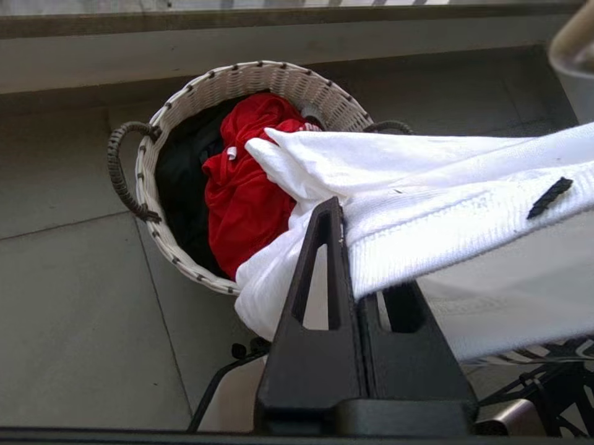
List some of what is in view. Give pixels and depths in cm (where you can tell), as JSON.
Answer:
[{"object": "black garment", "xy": [181, 185], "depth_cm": 62.3}, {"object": "red cloth", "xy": [247, 197], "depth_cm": 60.0}, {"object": "laundry basket", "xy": [260, 76]}]

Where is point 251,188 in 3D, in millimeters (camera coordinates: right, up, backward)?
(-67, 51, -599)

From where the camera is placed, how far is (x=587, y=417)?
1.737 ft

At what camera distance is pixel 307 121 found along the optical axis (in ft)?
2.342

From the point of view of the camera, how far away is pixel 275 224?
1.998 ft

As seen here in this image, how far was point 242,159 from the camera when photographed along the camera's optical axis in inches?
23.72

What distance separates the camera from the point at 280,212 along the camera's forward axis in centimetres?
60.9

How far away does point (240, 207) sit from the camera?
1.970 ft

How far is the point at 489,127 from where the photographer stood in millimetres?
1299

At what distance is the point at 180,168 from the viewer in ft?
2.043
